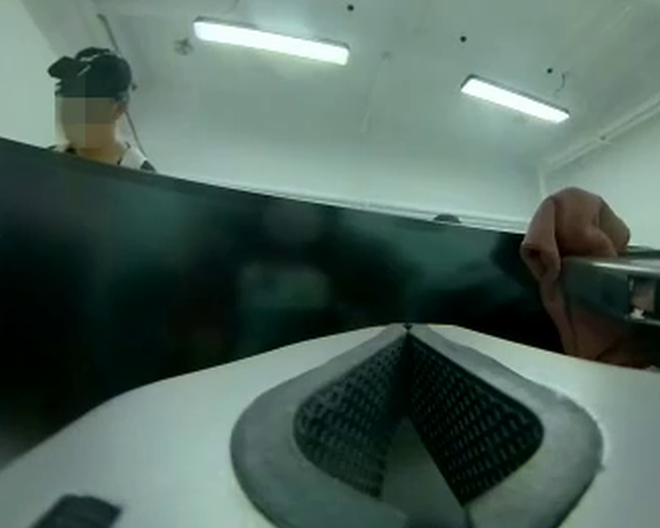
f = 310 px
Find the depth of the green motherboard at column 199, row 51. I can't tell, because I don't see any green motherboard.
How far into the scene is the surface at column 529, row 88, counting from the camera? 2.43 m
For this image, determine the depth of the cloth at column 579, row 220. 0.17 m
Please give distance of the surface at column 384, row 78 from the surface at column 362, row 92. 0.35 m
